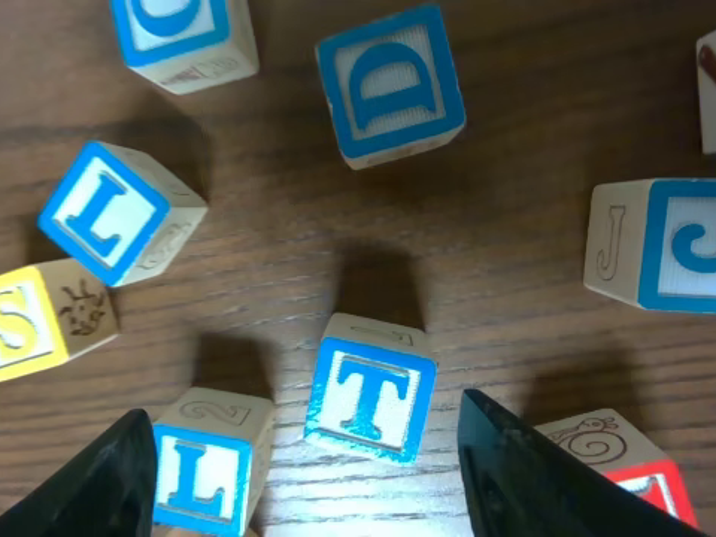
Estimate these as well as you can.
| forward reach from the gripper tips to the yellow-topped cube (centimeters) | 4.9 |
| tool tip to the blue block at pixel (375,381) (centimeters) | 3.6 |
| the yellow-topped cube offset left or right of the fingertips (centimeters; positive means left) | +7.4 |
